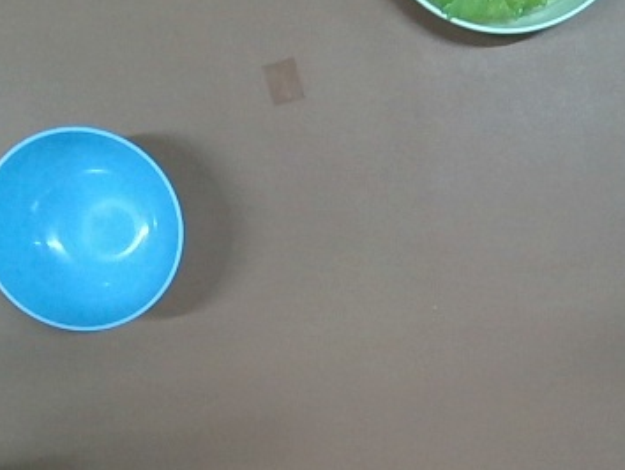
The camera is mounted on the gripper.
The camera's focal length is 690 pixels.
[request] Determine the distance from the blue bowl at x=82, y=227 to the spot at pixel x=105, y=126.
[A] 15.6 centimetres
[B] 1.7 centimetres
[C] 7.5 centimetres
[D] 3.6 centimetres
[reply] C
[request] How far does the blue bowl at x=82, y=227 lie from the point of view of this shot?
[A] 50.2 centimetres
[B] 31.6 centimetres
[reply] A
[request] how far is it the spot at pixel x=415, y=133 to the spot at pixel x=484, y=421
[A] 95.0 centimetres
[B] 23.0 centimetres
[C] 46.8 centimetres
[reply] B
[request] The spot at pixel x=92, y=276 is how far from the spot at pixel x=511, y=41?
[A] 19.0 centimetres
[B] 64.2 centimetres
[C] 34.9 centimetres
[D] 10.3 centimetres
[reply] C
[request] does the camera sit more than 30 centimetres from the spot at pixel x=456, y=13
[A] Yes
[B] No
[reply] A
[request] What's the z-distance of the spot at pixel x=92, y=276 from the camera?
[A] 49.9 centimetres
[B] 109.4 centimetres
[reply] A
